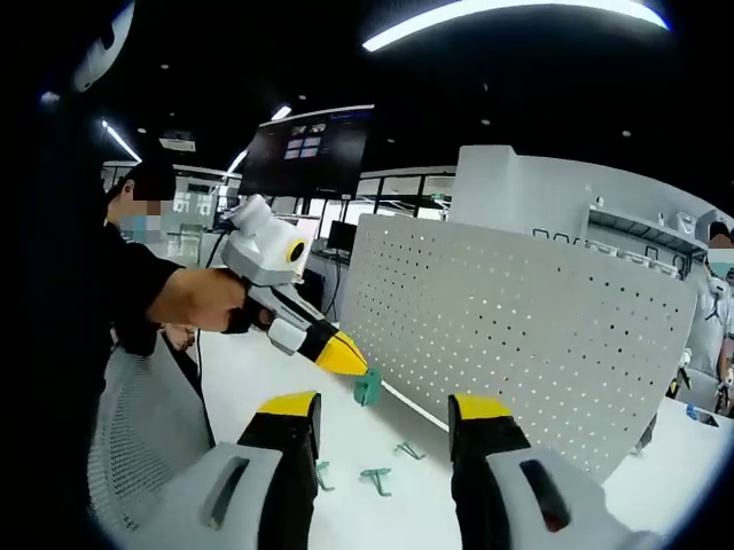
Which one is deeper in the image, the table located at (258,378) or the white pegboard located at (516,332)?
The table is the more distant one.

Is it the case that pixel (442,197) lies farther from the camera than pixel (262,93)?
yes

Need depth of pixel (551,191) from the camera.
Roughly 83.6 inches.

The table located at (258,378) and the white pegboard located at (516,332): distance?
That's roughly 19.0 inches.

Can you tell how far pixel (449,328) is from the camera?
Roughly 16.0 inches.

